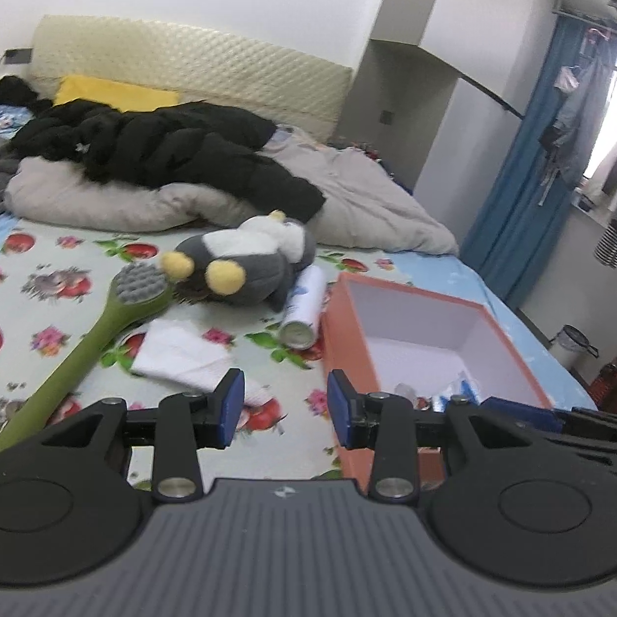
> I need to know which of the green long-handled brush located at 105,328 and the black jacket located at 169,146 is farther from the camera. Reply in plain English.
That would be the black jacket.
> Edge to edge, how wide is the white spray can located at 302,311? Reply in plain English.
Around 6.0 centimeters across.
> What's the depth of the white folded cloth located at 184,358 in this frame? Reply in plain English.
Roughly 47.0 centimeters.
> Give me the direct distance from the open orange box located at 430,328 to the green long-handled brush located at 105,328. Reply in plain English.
55.9 centimeters
